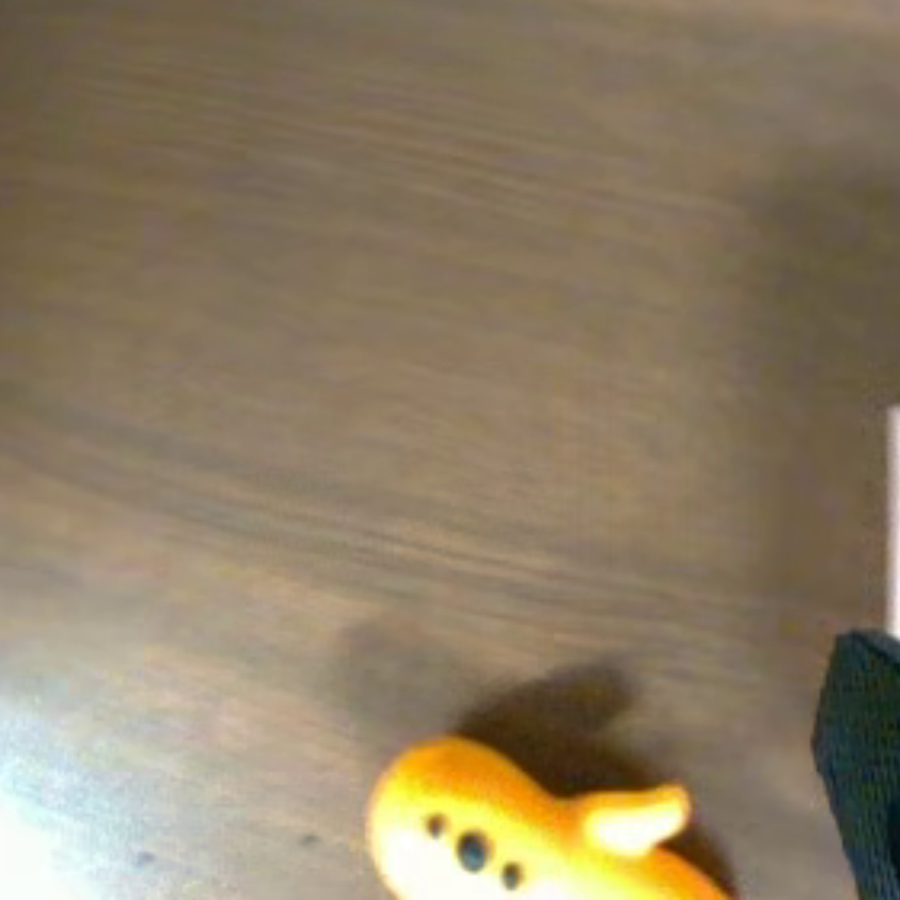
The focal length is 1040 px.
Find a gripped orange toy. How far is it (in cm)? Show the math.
Position in the image: (472, 834)
Edge pixels: (369, 818), (687, 818)
Size in the image = 687 − 369 = 318 px
Actual size ≈ 11.0 cm
Depth = focal length × actual size ÷ size in the image = 1040 × 11.0 ÷ 318 = 36.0 cm
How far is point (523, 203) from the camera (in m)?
0.456
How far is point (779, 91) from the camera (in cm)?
43.6
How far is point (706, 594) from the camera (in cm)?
41.0
